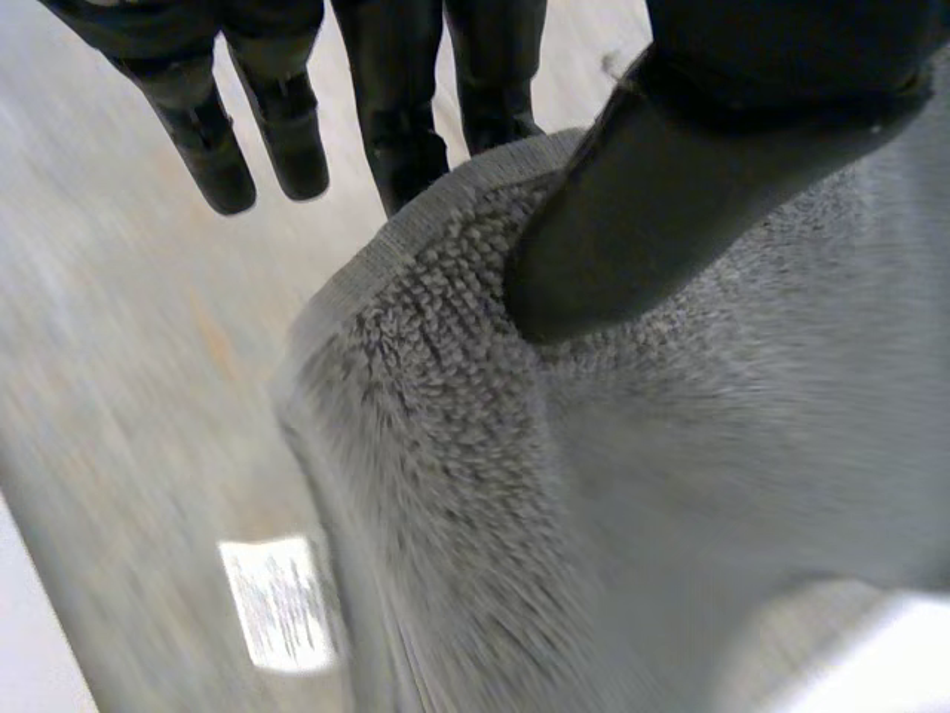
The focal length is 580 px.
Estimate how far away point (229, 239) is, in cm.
60.2
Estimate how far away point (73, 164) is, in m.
0.59
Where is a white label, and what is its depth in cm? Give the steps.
Location: (281, 603)
Edges: (265, 543), (302, 675)
Apparent span = √((302 - 265)² + (675 - 543)²) = 137 px
True span ≈ 12.2 cm
Depth = focal length · true span / apparent span = 580 · 12.2 / 137 = 51.6 cm
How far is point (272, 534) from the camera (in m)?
0.54
